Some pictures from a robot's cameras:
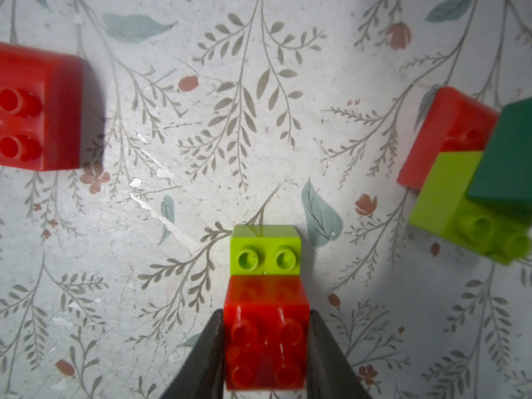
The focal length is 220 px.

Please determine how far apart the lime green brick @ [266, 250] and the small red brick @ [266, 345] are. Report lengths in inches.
1.3 in

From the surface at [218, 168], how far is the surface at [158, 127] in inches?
1.3 in

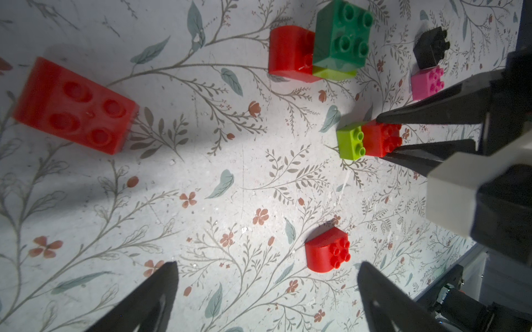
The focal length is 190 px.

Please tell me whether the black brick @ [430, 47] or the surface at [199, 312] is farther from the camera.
the black brick @ [430, 47]

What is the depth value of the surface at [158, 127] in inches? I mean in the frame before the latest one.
4.2 in

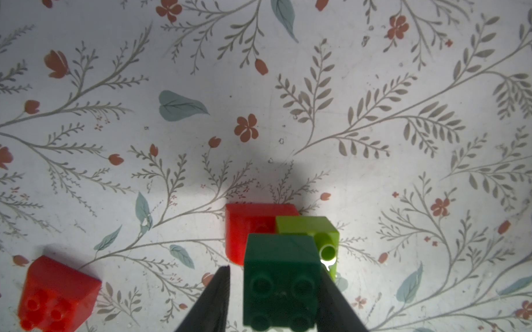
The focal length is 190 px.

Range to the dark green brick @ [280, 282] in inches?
3.1 in

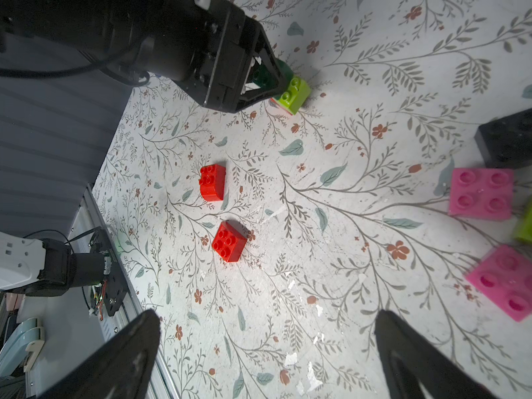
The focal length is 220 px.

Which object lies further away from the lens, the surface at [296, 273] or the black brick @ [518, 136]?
the surface at [296, 273]

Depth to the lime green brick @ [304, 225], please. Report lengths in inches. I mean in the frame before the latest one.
4.1 in

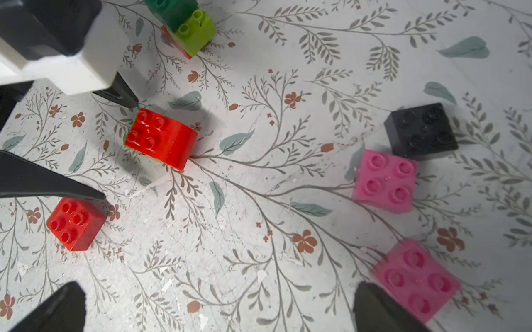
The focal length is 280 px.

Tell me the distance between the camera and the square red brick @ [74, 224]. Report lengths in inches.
8.4 in

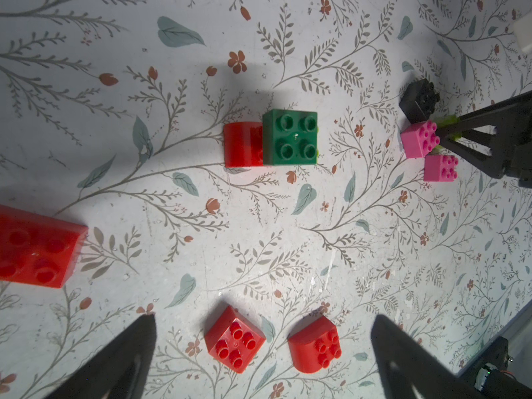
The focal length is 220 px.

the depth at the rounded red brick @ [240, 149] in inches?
6.6 in

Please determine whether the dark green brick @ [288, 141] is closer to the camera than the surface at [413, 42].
yes

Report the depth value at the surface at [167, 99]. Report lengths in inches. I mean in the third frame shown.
5.1 in

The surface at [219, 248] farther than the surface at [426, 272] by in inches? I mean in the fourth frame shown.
4.3 in

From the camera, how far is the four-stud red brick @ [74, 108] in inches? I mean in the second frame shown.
3.8 in

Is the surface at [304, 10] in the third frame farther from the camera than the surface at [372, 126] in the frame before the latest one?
no

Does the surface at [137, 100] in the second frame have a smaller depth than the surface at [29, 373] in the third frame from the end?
yes

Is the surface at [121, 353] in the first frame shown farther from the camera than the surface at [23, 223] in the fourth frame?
no

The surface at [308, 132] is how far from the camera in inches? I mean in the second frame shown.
7.5 in

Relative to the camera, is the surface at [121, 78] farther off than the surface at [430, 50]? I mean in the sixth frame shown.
no

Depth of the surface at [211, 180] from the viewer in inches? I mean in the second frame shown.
6.0 in

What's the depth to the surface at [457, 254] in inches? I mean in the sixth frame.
14.0 in

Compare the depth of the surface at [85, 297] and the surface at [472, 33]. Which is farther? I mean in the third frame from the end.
the surface at [85, 297]

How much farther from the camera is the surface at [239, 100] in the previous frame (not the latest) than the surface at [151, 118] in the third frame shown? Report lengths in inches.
4.5 in

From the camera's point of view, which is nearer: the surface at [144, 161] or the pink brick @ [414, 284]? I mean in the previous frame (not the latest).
the pink brick @ [414, 284]

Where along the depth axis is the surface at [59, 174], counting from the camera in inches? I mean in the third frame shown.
5.5 in

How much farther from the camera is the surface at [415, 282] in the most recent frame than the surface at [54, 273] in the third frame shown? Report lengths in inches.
6.7 in

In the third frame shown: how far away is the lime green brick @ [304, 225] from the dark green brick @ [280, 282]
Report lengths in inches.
1.3 in

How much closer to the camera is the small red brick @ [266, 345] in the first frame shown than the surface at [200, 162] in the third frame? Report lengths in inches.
1.9 in

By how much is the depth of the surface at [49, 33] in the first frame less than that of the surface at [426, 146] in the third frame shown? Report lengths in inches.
1.2 in

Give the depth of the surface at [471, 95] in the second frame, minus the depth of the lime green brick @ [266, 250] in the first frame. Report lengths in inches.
1.6 in

